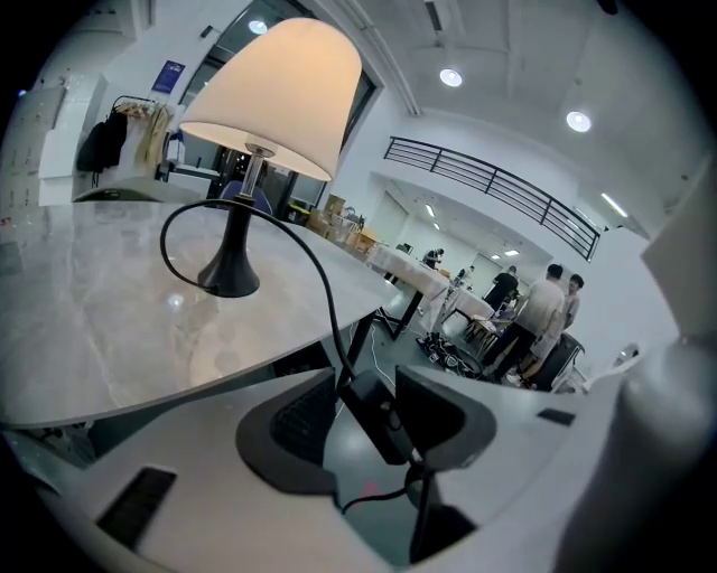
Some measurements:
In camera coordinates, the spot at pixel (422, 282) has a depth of 1.33 meters.
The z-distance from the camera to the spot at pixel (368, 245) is 5.15 meters.
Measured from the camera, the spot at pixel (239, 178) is 2.35 meters away.
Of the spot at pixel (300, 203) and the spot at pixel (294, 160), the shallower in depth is the spot at pixel (294, 160).
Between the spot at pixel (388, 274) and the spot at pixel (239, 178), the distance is 3.12 meters.
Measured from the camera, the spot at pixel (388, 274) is 1.62 meters away.
